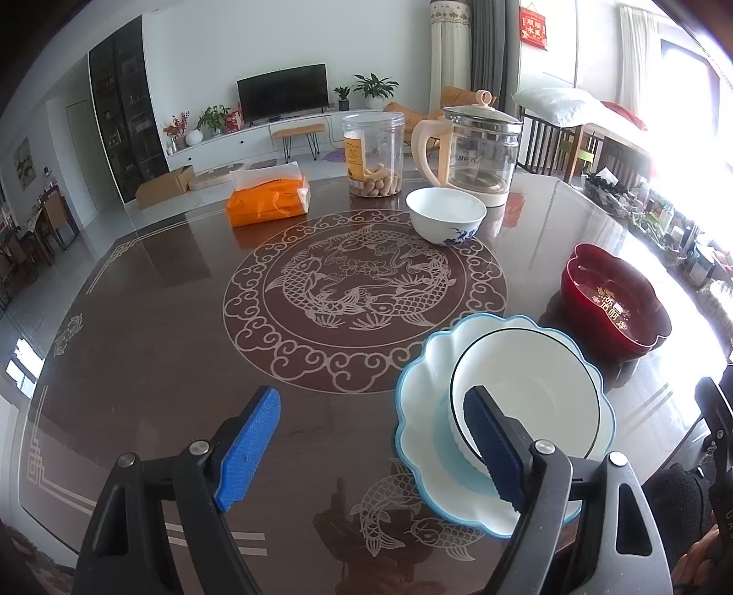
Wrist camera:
I want to know how far the point at (320, 395) is from the camera. I need it in cm. Roughly is fine. Answer in a sentence. -> The camera sees the point at (320, 395) at a depth of 24 centimeters.
So which is further, the point at (480, 231) or the table at (161, 321)? Answer in a sentence. -> In terms of distance to the camera, between the point at (480, 231) and the table at (161, 321) the larger belongs to the point at (480, 231).
What depth would a depth sensor at the camera report for the point at (512, 145) (cm)? Roughly is fine. Answer in a sentence. -> From where the picture was taken, the point at (512, 145) is about 39 centimeters away.
what's the real distance the point at (559, 307) to the table at (161, 321)
I need it in cm. Roughly is fine. Answer in a sentence. -> The distance from the point at (559, 307) to the table at (161, 321) is 53 centimeters.
Less than 40 centimeters from the camera: is that where the point at (341, 386) is? True or false? -> true
The point at (559, 307) or the point at (352, 154), which one's closer? Answer in a sentence. -> The nearer to the camera, of the point at (352, 154) and the point at (559, 307), is the point at (559, 307).
